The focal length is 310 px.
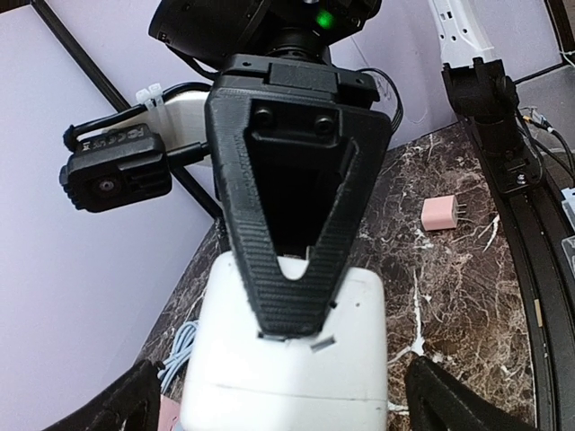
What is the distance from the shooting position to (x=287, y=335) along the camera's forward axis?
7.6 centimetres

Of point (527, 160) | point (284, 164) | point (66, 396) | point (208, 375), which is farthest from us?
point (66, 396)

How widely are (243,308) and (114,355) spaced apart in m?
0.685

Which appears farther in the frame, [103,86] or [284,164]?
[103,86]

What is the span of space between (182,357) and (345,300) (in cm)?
47.3

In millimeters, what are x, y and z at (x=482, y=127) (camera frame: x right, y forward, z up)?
(275, 346, 121)

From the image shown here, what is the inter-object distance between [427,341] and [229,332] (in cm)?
26.7

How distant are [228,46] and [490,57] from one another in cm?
31.1

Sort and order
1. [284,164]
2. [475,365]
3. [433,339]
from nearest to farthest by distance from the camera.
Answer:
1. [284,164]
2. [475,365]
3. [433,339]

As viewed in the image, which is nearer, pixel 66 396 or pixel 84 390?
pixel 66 396

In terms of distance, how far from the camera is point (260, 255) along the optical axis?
8.4 cm

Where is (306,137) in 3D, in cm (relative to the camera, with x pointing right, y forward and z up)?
(0.9, 10.4, 2.7)

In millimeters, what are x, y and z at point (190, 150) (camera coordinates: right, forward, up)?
(-44, 144, 32)

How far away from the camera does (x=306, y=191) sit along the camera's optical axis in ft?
0.393

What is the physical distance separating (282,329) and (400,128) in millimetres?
652

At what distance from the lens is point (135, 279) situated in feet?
2.274

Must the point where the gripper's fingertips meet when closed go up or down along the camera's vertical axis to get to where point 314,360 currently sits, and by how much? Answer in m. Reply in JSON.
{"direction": "up", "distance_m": 0.017}

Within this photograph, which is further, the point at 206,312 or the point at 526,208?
the point at 526,208

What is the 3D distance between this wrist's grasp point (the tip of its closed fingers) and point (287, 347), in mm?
26

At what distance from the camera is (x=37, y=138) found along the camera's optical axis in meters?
0.566

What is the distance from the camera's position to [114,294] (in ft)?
2.094

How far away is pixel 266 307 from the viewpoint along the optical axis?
0.078 m

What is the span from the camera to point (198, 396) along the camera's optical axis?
0.220 ft

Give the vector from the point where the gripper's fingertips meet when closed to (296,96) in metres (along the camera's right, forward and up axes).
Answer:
(0.003, 0.008, 0.095)

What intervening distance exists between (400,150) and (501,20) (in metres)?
0.354

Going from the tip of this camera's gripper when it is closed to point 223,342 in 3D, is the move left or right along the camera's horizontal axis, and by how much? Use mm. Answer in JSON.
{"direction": "left", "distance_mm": 17}

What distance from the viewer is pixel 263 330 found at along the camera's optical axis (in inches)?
3.01
